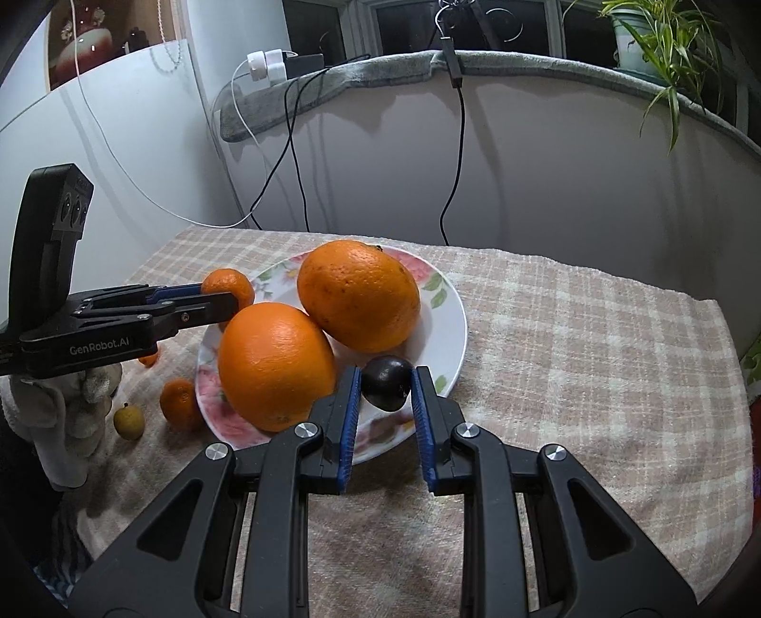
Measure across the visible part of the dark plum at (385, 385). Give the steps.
Actual size ≈ 2.4 cm
Opposite edges: (383, 410), (388, 355)
Size in pixels = √((388 − 383)² + (410 − 355)²) = 55 px
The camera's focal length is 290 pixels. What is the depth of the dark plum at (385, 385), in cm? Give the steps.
Distance from the camera = focal length × actual size ÷ size in pixels = 290 × 2.4 ÷ 55 = 12.7 cm
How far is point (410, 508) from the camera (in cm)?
11.7
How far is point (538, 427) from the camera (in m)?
0.136
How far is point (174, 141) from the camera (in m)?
0.390
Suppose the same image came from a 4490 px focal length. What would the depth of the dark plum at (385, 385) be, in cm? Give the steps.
Distance from the camera = focal length × actual size ÷ size in pixels = 4490 × 2.4 ÷ 55 = 195.9 cm
